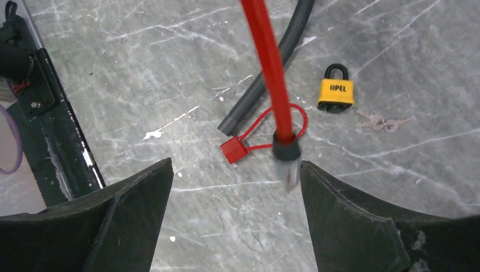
[INFO] the yellow padlock max extent (centimeters): 7.2
[INFO] camera-to-grey hose at (254, 93) distance (centimeters): 37.2
[INFO] lens-to-yellow padlock distance (centimeters): 34.2
